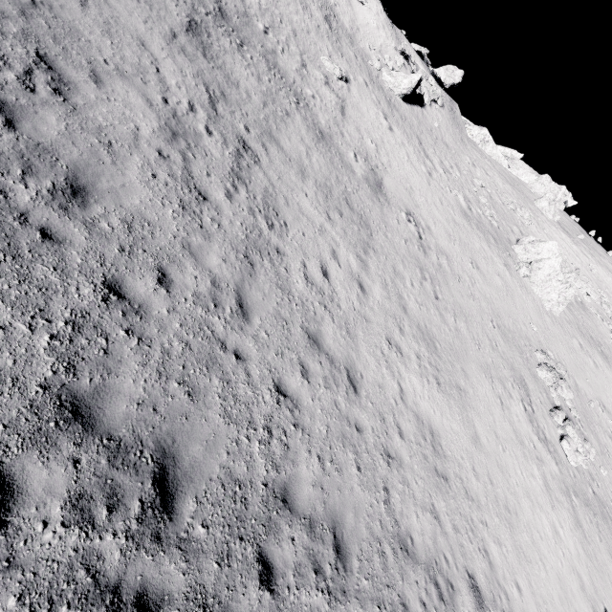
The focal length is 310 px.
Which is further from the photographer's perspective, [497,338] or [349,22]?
[349,22]

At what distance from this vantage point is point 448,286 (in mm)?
16812

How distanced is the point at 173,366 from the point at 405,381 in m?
8.42

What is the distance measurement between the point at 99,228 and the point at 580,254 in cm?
4703

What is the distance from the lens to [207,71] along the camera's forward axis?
1184cm

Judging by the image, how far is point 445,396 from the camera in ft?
40.3

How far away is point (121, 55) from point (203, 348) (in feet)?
29.8

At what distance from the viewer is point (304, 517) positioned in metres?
6.30

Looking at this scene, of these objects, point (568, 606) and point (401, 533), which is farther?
point (568, 606)

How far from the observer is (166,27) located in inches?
441

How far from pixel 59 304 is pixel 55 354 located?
85 centimetres

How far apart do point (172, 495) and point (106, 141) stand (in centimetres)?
765

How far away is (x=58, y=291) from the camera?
16.5 ft

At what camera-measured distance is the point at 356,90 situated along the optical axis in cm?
2258

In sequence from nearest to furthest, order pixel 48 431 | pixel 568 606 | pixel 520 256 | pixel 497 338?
pixel 48 431, pixel 568 606, pixel 497 338, pixel 520 256

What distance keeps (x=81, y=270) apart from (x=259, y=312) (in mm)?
3891

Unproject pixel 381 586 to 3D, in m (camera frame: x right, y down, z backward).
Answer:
(1.67, 6.24, -6.81)

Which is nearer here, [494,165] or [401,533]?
[401,533]

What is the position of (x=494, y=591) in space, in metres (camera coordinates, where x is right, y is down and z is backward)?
(5.70, 8.61, -9.23)

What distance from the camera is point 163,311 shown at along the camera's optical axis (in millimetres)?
6207

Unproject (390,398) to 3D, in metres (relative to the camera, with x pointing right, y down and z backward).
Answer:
(2.83, 3.09, -10.23)

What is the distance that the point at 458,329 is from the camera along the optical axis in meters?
15.3

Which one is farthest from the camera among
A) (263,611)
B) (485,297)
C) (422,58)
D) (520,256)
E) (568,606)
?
(422,58)
